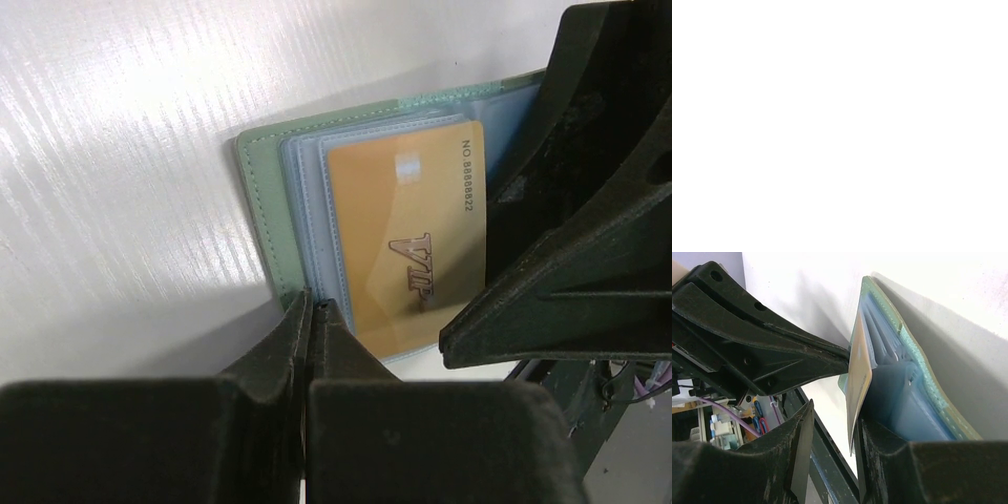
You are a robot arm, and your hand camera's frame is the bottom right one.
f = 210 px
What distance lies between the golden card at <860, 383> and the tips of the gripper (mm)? About 37 mm.
